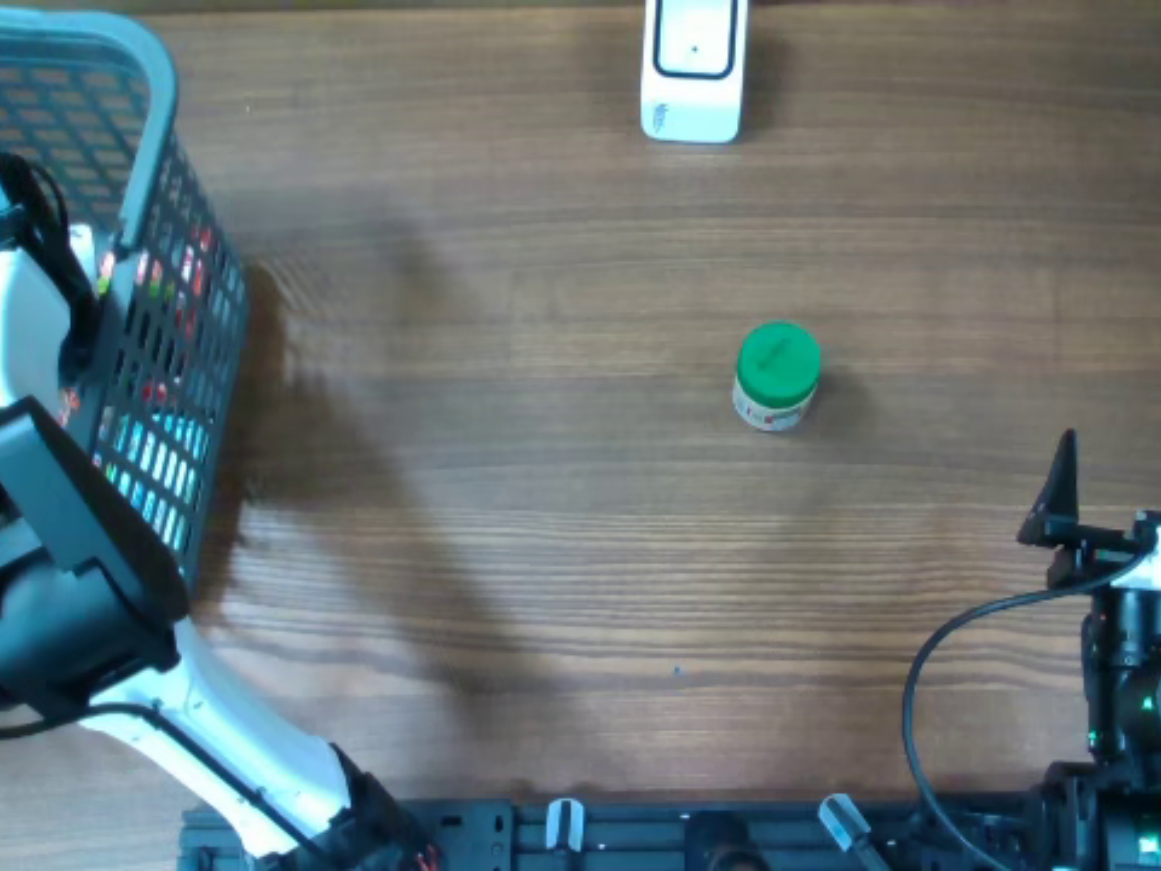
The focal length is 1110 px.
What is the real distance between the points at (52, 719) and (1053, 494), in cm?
57.3
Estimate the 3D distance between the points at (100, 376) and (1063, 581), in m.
0.695
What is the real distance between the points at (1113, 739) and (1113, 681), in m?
0.034
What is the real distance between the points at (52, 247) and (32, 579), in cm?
24.9
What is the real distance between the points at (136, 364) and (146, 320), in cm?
3.5
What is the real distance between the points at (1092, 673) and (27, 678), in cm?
58.5
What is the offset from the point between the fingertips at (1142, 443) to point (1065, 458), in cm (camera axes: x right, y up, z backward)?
-5.8, -0.9, 1.7
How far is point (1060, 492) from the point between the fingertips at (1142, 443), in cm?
8.2
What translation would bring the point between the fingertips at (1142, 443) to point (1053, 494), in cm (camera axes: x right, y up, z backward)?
-7.3, -3.2, 3.6
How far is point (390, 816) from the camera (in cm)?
71.6
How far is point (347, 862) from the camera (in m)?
0.695
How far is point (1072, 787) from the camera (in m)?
0.666
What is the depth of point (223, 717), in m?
0.585
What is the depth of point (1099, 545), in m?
0.681
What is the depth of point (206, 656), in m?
0.600
